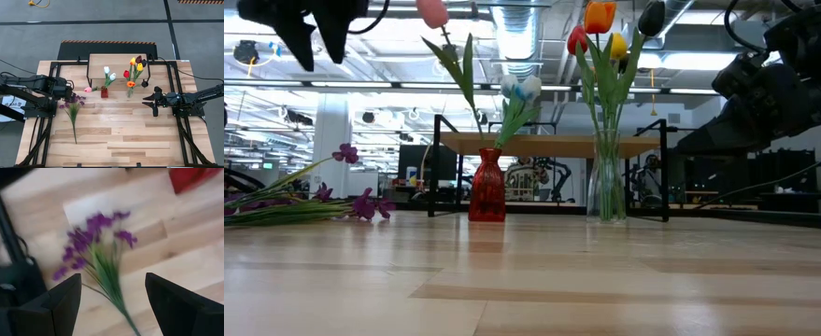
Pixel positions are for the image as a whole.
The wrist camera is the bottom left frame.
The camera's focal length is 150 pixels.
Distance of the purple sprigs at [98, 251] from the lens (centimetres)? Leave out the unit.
30.6
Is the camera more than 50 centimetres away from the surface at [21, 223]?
no
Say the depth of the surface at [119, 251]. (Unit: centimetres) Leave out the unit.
31.6
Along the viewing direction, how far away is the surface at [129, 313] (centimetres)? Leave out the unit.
33.2
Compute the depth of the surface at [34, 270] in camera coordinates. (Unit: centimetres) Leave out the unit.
27.5
